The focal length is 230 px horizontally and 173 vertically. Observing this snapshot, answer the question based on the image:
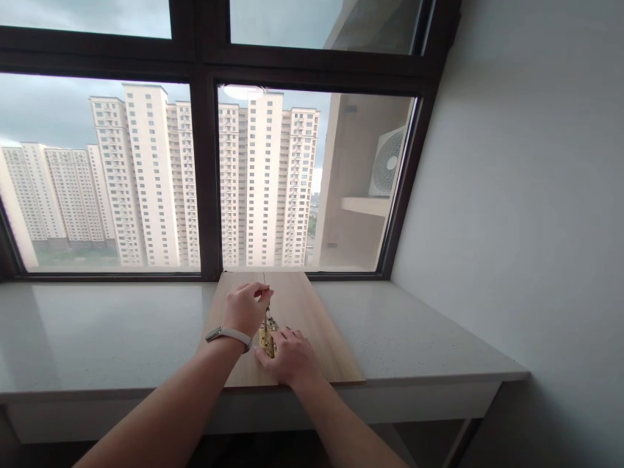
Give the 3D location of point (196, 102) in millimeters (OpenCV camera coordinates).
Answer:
(-352, -537, 672)

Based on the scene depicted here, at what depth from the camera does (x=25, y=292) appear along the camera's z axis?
0.76 m

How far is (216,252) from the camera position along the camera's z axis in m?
0.82

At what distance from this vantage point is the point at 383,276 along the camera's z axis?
107.0 centimetres

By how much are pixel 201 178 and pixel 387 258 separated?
84.0 cm

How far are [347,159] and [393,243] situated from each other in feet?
3.38

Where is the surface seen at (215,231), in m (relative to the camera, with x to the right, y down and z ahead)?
(-0.357, -0.013, 0.807)

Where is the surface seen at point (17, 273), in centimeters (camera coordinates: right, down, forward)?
(-116.7, 20.8, 70.8)

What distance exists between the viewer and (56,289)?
788mm

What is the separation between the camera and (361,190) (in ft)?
6.00

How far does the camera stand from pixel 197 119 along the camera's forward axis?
68.4 cm

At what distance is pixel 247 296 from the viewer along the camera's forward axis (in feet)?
1.31

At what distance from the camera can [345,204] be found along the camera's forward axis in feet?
6.16

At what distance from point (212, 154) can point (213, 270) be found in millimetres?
549

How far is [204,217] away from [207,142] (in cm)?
32.3

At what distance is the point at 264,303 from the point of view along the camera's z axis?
0.43 meters
